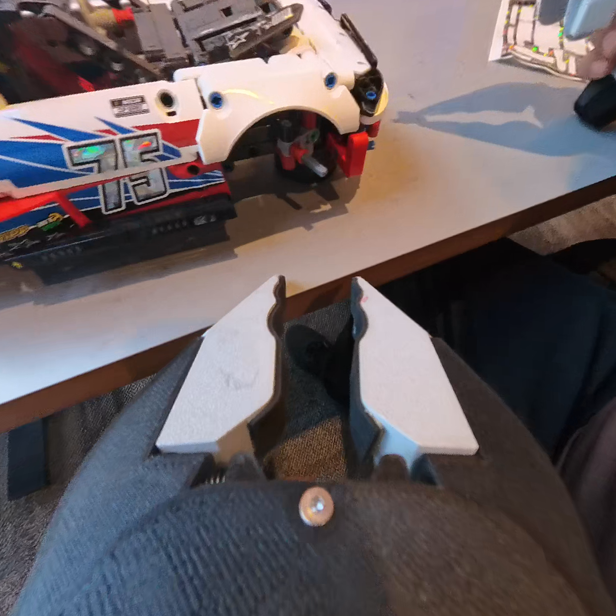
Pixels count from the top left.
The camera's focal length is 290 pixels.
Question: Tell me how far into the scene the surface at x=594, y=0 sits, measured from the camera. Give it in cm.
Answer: Around 14.8 cm.

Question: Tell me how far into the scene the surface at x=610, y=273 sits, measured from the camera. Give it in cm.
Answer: Around 45.5 cm.

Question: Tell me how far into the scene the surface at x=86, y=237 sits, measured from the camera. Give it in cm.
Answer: Around 12.8 cm.

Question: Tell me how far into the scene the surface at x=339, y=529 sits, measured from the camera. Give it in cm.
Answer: Around 4.7 cm.

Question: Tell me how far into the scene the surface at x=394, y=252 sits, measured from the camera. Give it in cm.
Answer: Around 16.8 cm.

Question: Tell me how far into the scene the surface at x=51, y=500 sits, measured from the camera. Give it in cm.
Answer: Around 69.7 cm.

